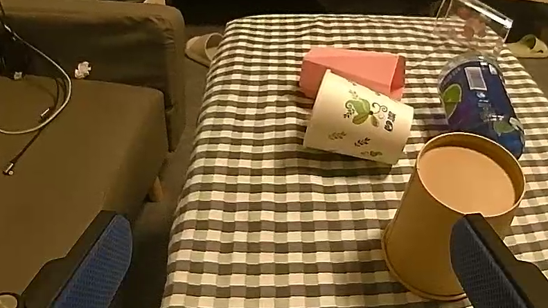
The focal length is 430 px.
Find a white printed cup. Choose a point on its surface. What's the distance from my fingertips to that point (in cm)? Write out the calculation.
Where the fingertips would meet: pixel (288, 211), depth ≈ 13.1 cm
White printed cup: pixel (353, 120), depth ≈ 33.9 cm
Ahead = object depth − fingertip depth = 33.9 − 13.1 = 20.8 cm
Right of the fingertips ≈ 5.1 cm
Down from the fingertips ≈ -1.8 cm
Straight-line distance = √(ahead² + right² + down²) = √(20.8² + 5.1² + (-1.8)²) = 21.5 cm
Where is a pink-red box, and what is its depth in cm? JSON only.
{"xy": [376, 70], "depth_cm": 39.0}
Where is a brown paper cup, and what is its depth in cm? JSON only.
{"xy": [418, 232], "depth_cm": 24.8}
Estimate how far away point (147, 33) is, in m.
0.793
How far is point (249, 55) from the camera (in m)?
0.512
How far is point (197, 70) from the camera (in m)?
1.431
